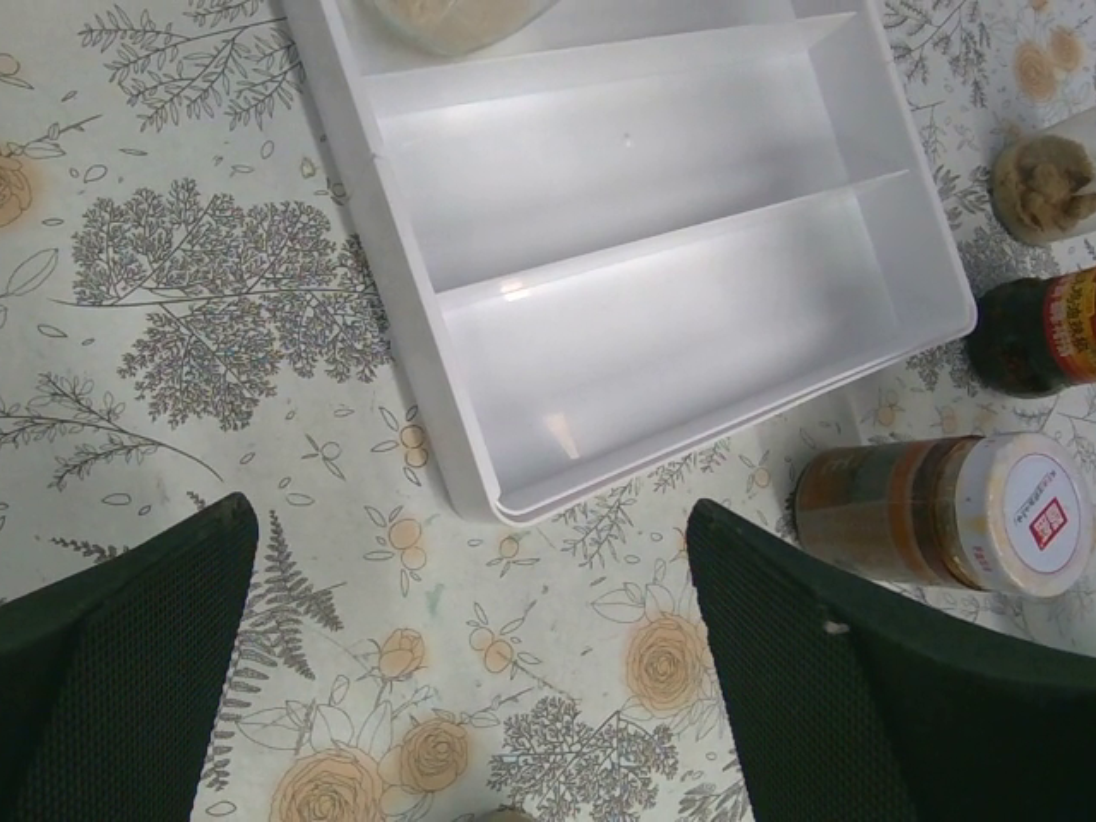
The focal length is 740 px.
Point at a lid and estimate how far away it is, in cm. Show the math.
Location: (1023, 500)
Endpoints: (1025, 434), (1025, 593)
Span in pixels = 593 - 434 = 159 px
Real span ≈ 5.8 cm
Depth = focal length · real span / span in pixels = 740 · 5.8 / 159 = 27.0 cm
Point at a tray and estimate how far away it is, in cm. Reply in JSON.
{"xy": [649, 214], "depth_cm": 33.2}
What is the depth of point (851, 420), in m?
0.368
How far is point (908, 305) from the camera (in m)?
0.374
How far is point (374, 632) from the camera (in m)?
0.269
